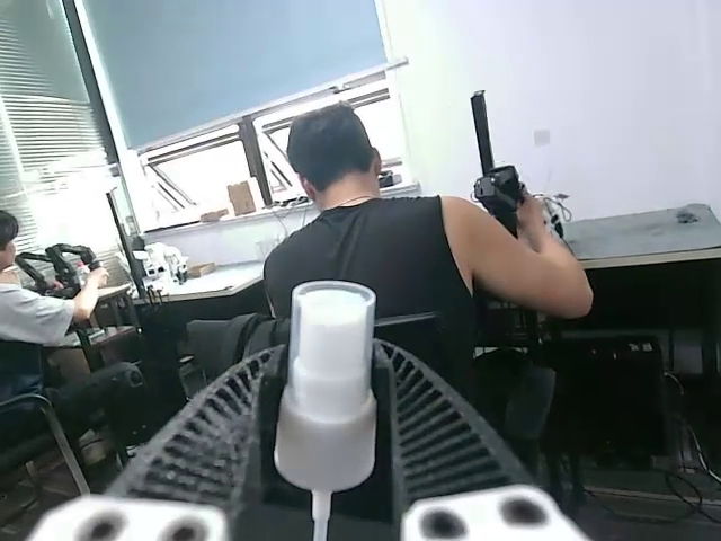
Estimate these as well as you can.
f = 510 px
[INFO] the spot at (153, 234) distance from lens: 287 cm
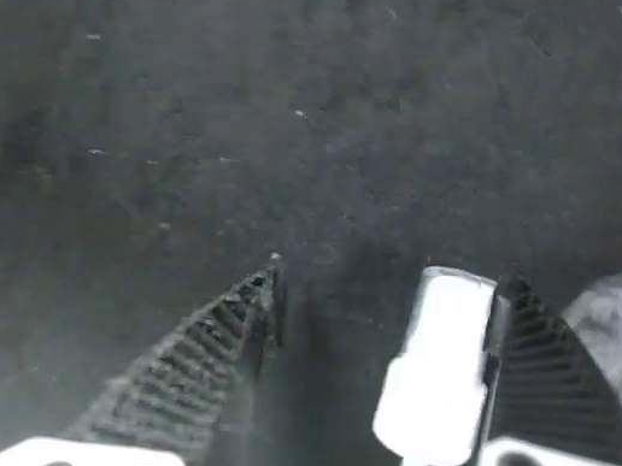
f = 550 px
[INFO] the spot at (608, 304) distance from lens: 12 cm
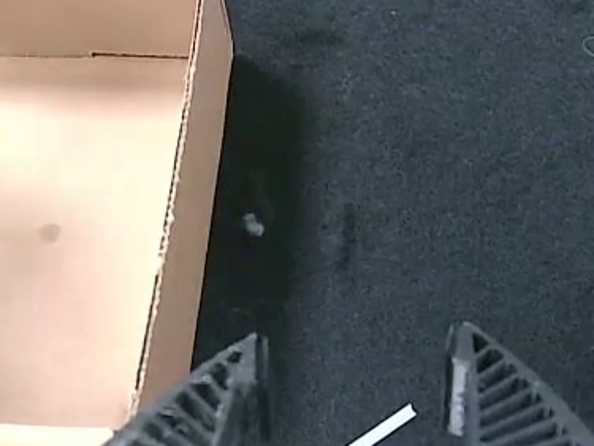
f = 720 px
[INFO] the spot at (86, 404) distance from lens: 21 cm
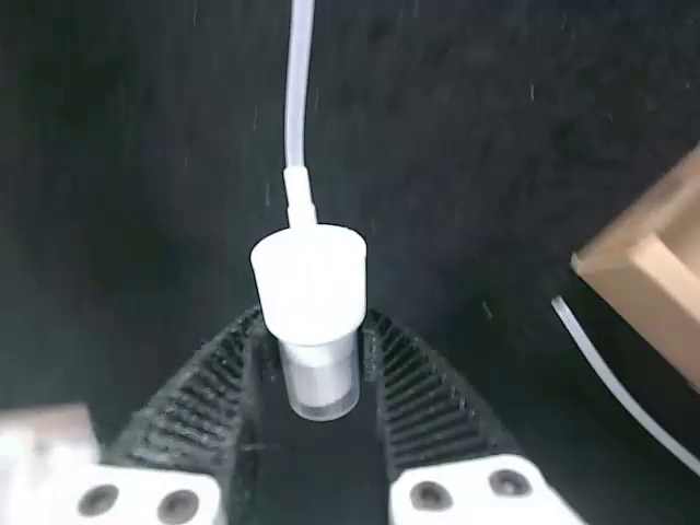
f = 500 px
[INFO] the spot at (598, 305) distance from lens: 16 cm
